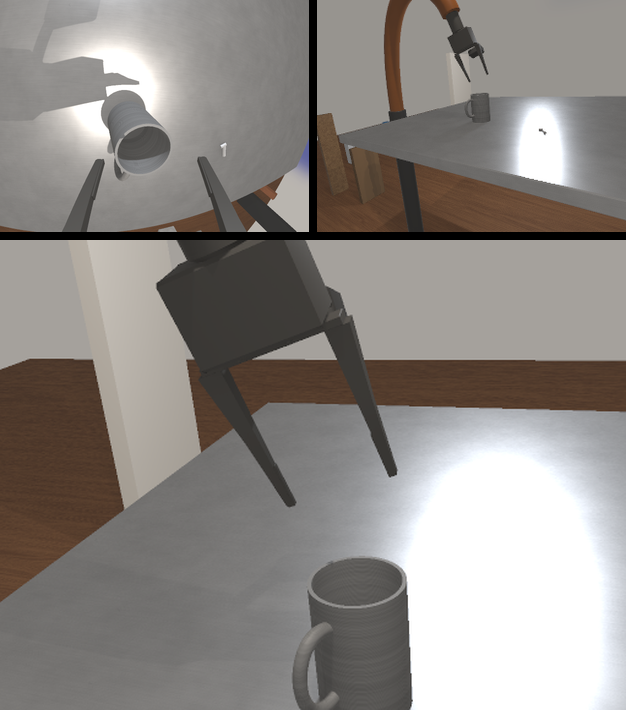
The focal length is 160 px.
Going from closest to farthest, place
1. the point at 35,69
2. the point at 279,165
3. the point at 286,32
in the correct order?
the point at 35,69, the point at 286,32, the point at 279,165

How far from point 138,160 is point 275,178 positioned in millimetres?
834

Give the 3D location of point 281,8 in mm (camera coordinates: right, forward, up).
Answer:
(401, 318, 342)

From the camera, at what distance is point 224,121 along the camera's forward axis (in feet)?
1.16

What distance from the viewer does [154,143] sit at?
0.23 m

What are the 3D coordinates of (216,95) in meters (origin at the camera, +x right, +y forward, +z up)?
(0.129, 0.321, 0.044)

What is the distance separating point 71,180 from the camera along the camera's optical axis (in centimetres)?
27.1

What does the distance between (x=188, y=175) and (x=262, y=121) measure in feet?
0.93

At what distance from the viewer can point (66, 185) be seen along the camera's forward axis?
0.27m

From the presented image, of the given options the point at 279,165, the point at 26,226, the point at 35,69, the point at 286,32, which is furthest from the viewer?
the point at 279,165

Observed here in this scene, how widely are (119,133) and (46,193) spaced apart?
250 millimetres

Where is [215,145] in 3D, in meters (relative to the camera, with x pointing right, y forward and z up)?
(0.148, 0.370, -0.072)

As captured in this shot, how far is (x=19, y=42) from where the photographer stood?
0.556 ft

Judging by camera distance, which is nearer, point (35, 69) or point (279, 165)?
point (35, 69)

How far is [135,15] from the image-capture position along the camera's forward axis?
0.22 meters

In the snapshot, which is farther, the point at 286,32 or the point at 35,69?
the point at 286,32

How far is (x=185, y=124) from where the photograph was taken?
31.7cm

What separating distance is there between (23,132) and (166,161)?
0.24 metres

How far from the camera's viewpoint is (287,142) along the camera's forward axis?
1.853 feet

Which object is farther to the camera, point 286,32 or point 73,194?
point 286,32

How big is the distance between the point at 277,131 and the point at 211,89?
401 millimetres

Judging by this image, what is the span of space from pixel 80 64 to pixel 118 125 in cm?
11.5

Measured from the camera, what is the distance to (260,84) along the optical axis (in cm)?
36.5
